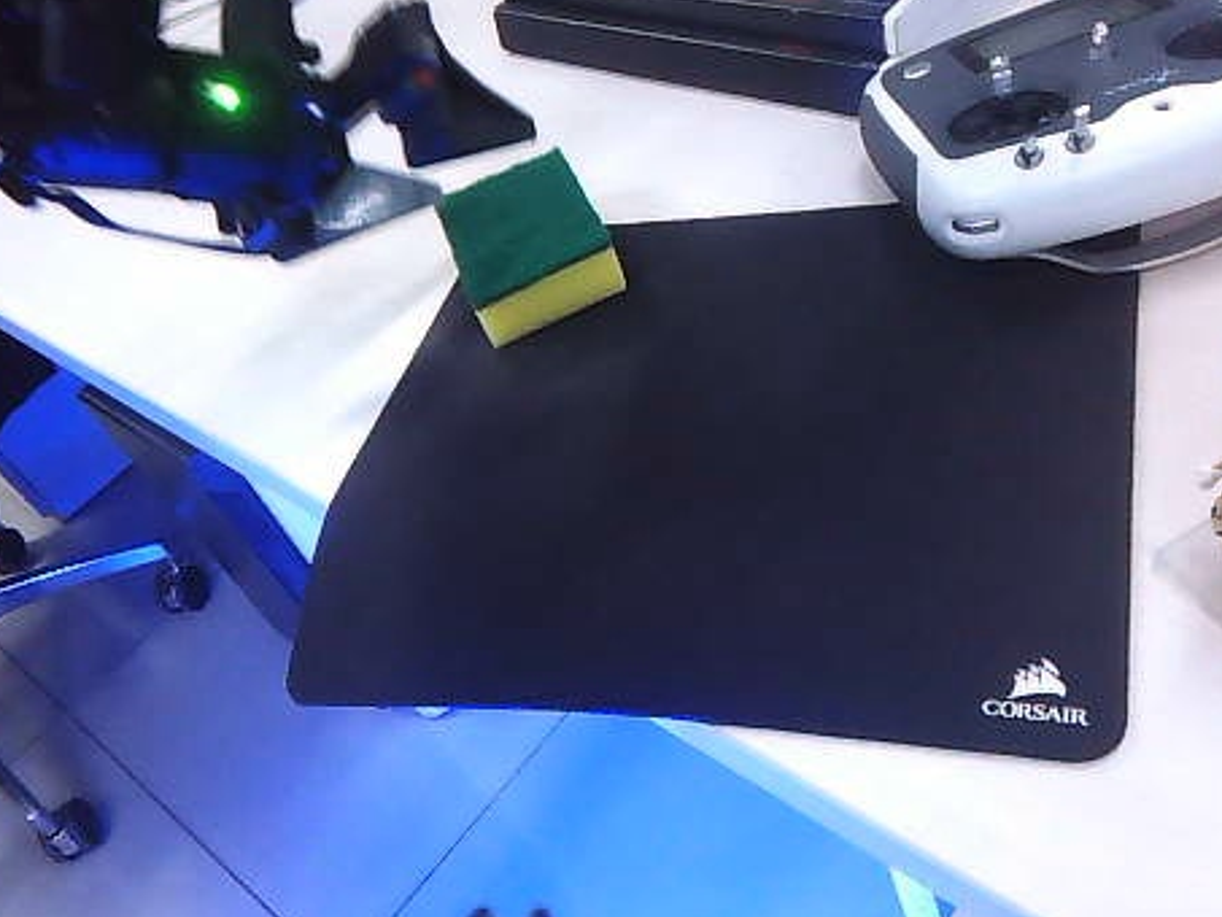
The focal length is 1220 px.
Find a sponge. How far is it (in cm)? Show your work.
Position in the image: (532, 246)
Edges: (461, 277), (598, 214)
Apparent size = sqrt((598 - 461)**2 + (277 - 214)**2) = 151 px
Real size ~ 6.9 cm
Depth = focal length * real size / apparent size = 1220 * 6.9 / 151 = 55.7 cm
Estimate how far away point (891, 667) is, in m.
0.39
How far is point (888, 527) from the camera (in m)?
0.43
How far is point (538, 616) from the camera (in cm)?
44.8
